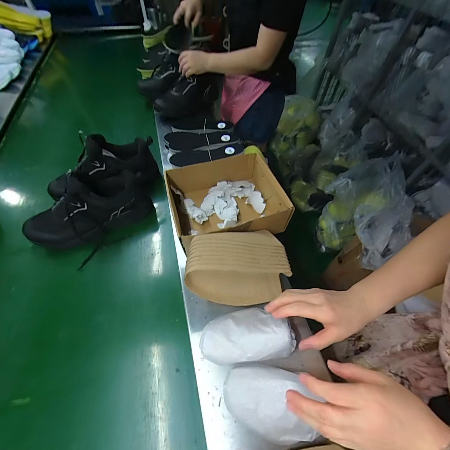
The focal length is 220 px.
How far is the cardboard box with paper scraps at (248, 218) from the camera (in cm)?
56.4
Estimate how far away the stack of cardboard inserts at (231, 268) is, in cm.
44.9
